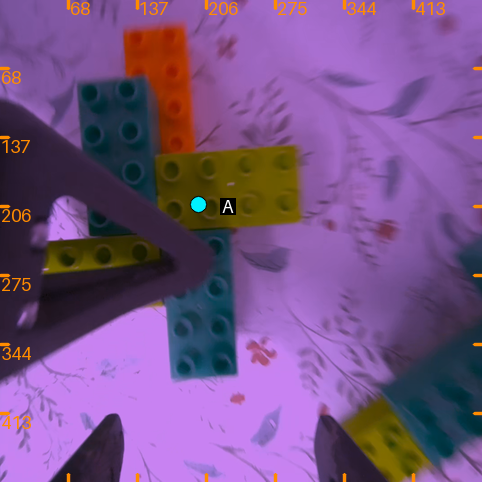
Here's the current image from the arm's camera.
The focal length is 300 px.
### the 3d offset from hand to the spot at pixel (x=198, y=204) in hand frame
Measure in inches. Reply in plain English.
The move is 0.4 inches to the left, 2.0 inches up and 2.6 inches forward.

